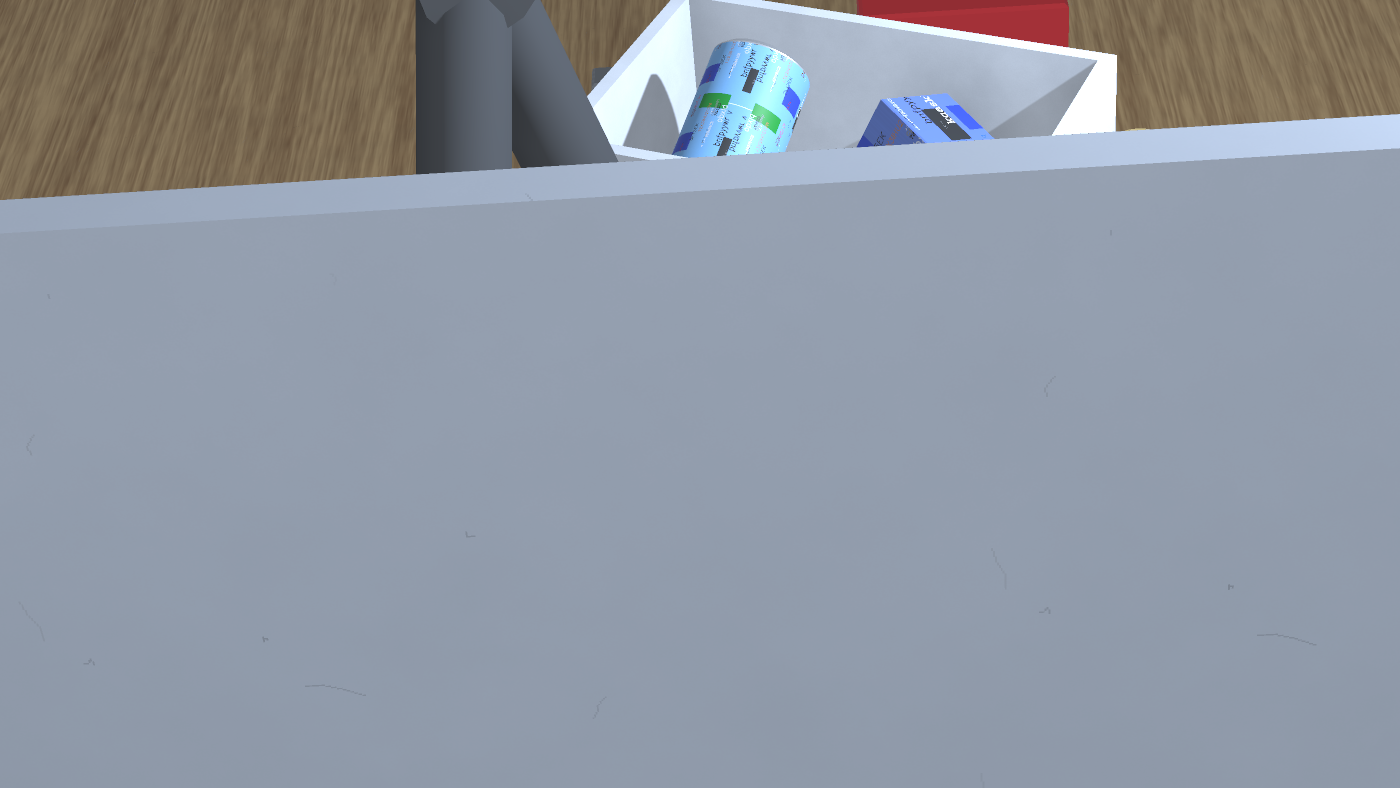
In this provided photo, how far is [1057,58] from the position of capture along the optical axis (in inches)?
67.83

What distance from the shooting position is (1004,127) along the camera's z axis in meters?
1.771

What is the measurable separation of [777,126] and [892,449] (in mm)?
801

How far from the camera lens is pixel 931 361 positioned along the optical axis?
0.914m

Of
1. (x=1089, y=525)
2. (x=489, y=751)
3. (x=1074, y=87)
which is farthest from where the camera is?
(x=1074, y=87)

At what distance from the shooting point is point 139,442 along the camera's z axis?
36.80 inches

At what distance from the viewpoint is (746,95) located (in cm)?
171.0

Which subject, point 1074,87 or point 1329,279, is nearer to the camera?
point 1329,279

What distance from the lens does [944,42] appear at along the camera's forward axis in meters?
1.751

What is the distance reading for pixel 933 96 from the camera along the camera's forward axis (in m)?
1.754

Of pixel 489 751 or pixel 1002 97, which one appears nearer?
pixel 489 751

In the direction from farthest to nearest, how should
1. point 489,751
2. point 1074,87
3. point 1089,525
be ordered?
1. point 1074,87
2. point 489,751
3. point 1089,525

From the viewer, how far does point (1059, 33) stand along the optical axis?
117.44 inches

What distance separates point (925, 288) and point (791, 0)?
2987 mm

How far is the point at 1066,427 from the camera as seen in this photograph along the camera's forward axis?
36.66 inches

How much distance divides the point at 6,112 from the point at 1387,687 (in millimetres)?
3035

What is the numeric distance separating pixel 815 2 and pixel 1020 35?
34.60 inches

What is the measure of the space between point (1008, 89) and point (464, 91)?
1.526 feet

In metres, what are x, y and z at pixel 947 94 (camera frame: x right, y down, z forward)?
(0.159, -0.193, 1.764)

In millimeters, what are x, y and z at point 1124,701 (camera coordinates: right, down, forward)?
(156, 113, 1009)

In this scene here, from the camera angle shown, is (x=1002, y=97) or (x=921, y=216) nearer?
(x=921, y=216)

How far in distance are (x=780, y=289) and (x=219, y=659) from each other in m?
0.260

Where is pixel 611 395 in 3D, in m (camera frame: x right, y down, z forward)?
(-0.030, 0.001, 0.923)
